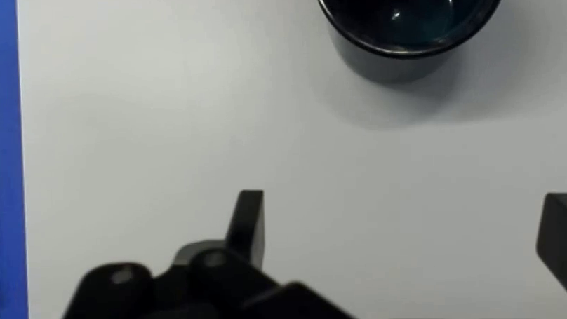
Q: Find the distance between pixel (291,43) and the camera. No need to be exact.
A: 15 inches
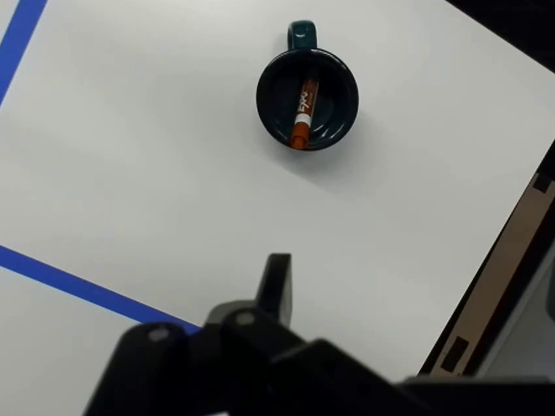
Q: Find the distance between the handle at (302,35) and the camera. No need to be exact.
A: 19 inches
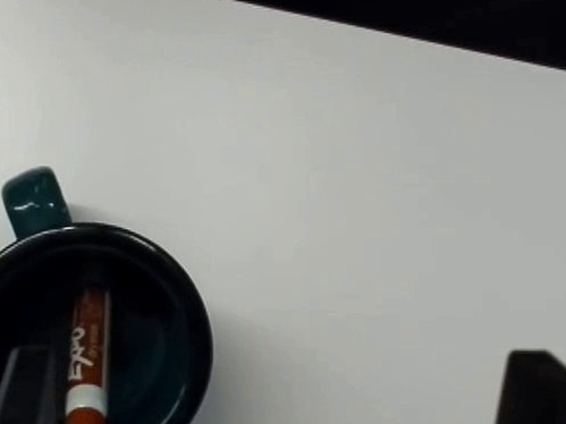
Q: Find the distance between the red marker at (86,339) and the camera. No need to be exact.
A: 14 inches
